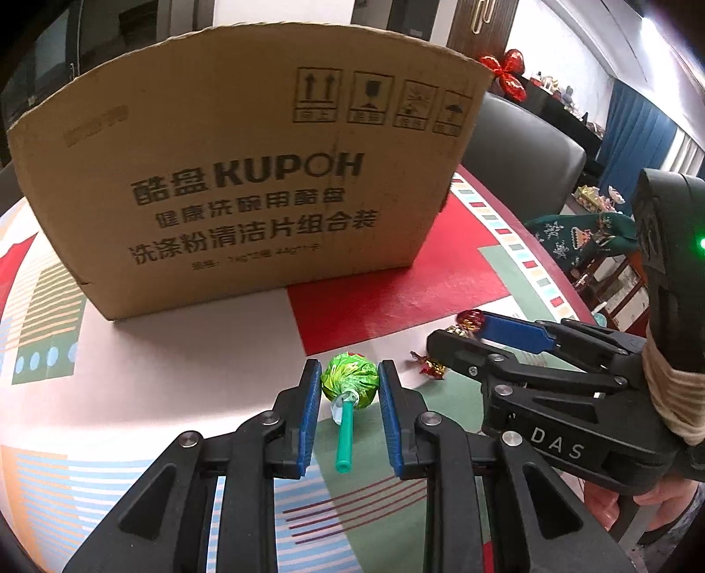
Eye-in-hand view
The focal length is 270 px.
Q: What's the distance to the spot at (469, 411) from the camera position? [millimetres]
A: ~143 mm
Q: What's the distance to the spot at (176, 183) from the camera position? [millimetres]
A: ~87 mm
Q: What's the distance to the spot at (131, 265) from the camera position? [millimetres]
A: ~109 mm
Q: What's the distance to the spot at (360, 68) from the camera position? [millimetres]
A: ~73 mm
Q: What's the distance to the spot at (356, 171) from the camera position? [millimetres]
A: ~116 mm
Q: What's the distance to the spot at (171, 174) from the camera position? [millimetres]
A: ~83 mm
